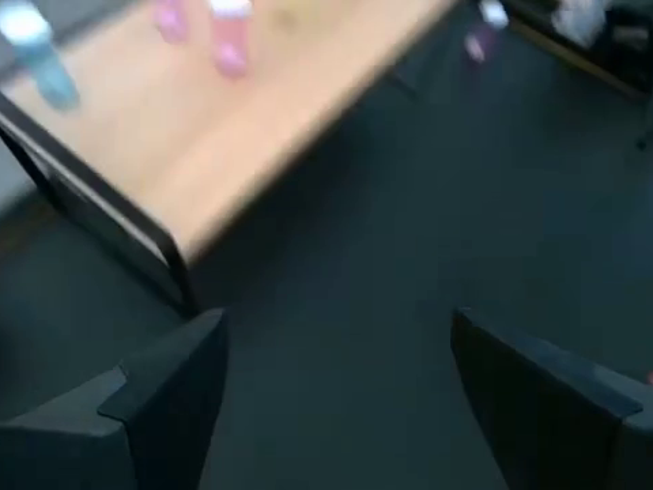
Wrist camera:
[INFO] pixel (566, 286) / pixel (104, 327) distance (inches): 18.6
[INFO] closer to camera (pixel (196, 351) vs pixel (410, 311)): pixel (196, 351)
[INFO] viewer distance to pixel (566, 286) (inches): 19.1
[INFO] measured distance pixel (196, 351) to pixel (93, 320) (inches): 14.7
[INFO] pixel (93, 320) z-depth (inches): 15.6
[INFO] range to pixel (377, 325) (inches): 17.1
